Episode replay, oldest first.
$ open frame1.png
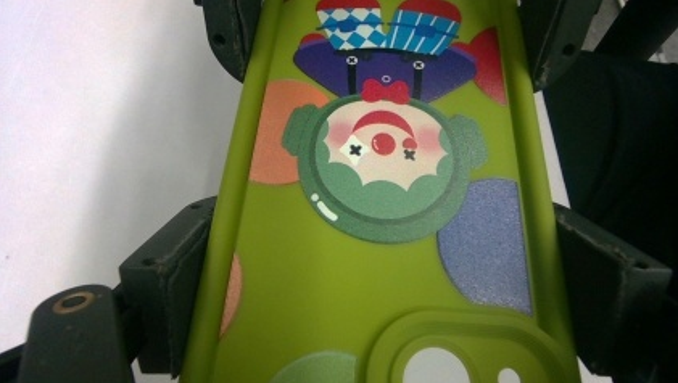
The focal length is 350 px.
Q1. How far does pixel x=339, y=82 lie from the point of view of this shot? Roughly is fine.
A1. 9 centimetres.

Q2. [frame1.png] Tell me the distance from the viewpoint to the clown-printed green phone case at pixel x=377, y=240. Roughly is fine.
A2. 7 centimetres.

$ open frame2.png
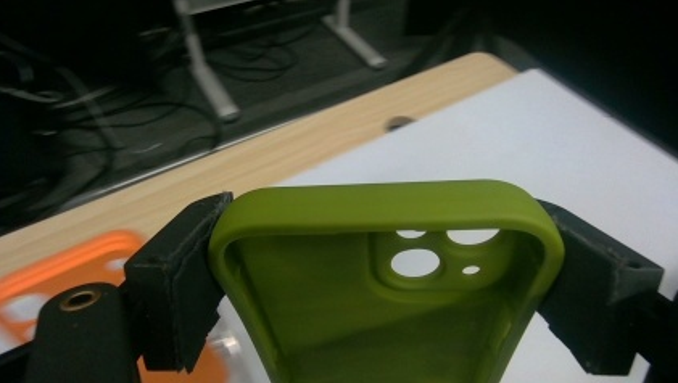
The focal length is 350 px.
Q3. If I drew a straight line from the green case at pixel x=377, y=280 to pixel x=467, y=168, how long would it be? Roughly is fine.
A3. 36 centimetres.

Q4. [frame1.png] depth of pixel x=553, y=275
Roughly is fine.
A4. 7 centimetres.

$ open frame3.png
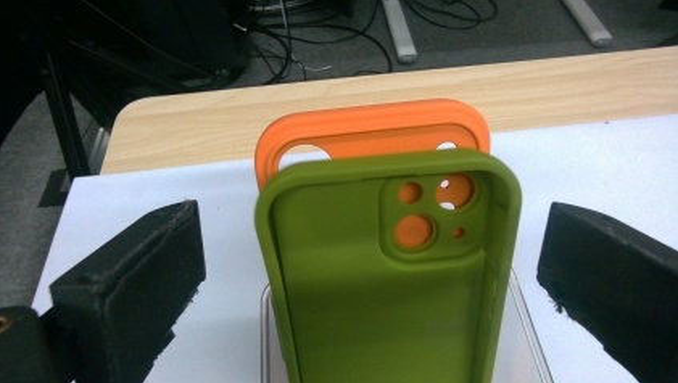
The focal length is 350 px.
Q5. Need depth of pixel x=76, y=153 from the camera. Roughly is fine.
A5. 98 centimetres.

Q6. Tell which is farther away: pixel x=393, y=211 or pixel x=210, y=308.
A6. Pixel x=210, y=308.

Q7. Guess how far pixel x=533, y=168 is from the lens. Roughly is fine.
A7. 25 centimetres.

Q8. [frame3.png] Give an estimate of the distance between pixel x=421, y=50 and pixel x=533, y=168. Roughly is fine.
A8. 118 centimetres.

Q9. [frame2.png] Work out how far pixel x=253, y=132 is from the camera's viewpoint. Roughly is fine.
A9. 135 centimetres.

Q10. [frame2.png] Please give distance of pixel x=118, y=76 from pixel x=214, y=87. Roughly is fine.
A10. 34 centimetres.

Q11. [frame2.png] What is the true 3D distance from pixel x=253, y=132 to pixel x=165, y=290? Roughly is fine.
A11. 135 centimetres.

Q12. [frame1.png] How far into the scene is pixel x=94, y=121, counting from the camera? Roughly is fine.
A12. 17 centimetres.

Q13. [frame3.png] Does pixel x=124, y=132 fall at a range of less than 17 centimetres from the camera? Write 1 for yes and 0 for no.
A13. 0

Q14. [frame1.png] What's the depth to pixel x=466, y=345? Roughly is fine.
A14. 6 centimetres.

